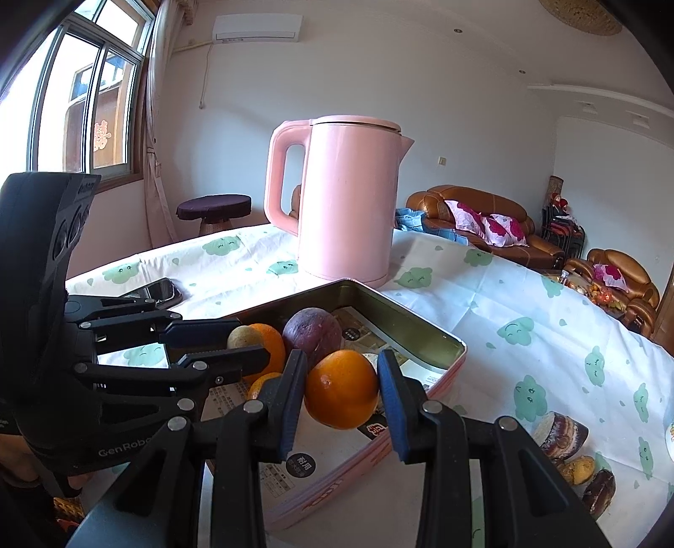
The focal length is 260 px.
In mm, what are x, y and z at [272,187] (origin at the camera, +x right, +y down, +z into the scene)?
(-97, -147, 341)

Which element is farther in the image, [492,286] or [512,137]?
[512,137]

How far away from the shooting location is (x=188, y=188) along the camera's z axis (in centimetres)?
194.2

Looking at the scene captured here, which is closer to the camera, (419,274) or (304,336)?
(304,336)

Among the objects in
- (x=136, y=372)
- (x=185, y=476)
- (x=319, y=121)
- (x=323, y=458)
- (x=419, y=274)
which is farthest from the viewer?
(x=419, y=274)

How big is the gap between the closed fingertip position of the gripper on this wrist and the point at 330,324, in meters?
0.077

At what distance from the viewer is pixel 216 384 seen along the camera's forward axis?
0.376 feet

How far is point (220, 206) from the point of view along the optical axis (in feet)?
5.440

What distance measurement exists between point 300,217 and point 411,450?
341 millimetres

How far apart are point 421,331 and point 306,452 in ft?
0.469

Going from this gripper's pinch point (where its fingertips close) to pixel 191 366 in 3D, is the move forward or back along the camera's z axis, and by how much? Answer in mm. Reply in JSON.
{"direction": "back", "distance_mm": 25}

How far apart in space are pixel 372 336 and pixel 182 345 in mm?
182

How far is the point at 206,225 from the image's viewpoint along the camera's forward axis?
1.729 m

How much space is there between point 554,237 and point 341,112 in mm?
3328

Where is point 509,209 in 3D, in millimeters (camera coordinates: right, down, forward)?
(2161, -1031, 2676)

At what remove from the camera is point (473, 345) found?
262mm

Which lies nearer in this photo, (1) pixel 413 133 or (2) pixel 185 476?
(2) pixel 185 476

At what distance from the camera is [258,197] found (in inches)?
86.64

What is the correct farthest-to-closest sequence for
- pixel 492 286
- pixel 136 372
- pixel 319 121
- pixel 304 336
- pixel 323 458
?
pixel 492 286
pixel 319 121
pixel 304 336
pixel 323 458
pixel 136 372

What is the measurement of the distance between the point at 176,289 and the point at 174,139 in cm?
232.3

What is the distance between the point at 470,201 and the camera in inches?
97.82

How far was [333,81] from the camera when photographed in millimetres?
1842

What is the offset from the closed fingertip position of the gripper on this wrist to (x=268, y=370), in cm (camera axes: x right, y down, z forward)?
(-5.3, 2.1, 4.5)

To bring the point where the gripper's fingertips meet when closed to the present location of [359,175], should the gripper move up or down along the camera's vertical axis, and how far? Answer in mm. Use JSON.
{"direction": "up", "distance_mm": 173}

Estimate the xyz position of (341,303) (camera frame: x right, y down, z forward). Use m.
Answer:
(0.002, 0.014, 0.290)

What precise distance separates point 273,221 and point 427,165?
105.42 inches

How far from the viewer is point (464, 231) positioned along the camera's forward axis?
6.734 ft
